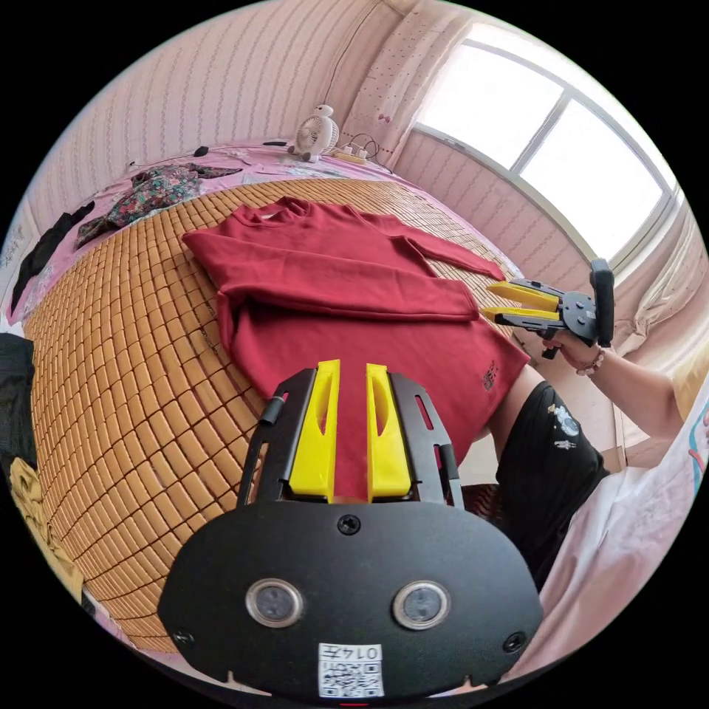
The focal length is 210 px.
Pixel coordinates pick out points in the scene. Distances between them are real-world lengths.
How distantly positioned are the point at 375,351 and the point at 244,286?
208mm

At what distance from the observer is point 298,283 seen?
1.006 feet

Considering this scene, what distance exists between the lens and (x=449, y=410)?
0.297m

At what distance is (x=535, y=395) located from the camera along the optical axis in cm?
33.5

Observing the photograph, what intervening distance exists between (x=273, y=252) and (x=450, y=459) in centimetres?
37.4

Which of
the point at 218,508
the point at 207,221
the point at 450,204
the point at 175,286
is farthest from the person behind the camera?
the point at 450,204

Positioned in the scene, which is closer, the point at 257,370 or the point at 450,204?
the point at 257,370

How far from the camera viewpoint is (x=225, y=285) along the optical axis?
253mm

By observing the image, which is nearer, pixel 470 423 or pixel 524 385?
pixel 470 423

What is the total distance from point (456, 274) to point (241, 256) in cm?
54.4

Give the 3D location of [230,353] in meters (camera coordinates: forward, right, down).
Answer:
(0.237, -0.160, -0.010)

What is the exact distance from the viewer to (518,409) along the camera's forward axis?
35.0cm

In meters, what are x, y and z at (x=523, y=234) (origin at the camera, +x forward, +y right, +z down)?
(1.048, 1.226, -0.924)

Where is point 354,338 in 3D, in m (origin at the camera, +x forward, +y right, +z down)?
(0.302, -0.003, -0.033)

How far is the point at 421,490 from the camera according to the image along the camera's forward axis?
5.9 cm

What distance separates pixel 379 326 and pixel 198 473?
1.052ft

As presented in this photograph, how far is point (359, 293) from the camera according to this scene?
0.340 metres

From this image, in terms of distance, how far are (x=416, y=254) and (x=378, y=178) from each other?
31.44 inches

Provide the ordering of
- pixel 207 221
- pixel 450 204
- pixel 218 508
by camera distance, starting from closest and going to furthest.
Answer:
1. pixel 218 508
2. pixel 207 221
3. pixel 450 204

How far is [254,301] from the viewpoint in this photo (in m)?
0.274

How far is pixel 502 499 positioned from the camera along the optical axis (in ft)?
1.003

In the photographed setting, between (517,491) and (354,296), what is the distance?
0.468m

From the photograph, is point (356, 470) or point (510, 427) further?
point (510, 427)
